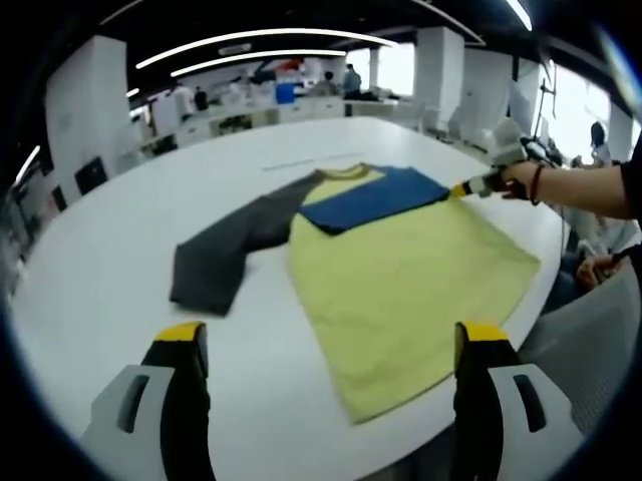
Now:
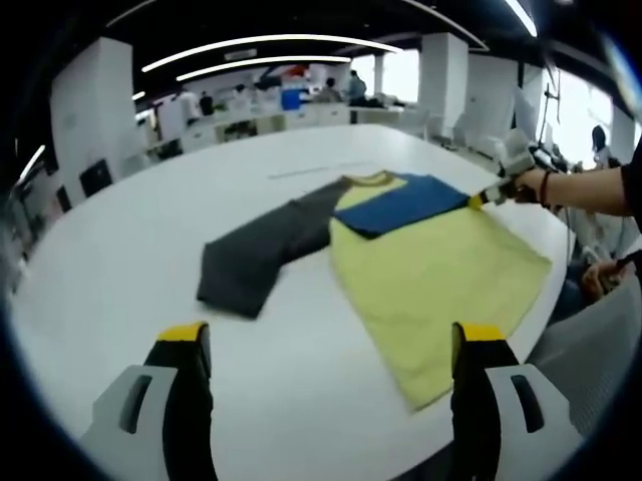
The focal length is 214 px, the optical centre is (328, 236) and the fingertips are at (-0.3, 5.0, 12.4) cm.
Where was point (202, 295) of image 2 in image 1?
[174, 296]
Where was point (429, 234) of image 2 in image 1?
[401, 230]
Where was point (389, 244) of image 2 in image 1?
[354, 240]
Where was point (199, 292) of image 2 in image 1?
[171, 293]
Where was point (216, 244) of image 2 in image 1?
[187, 244]
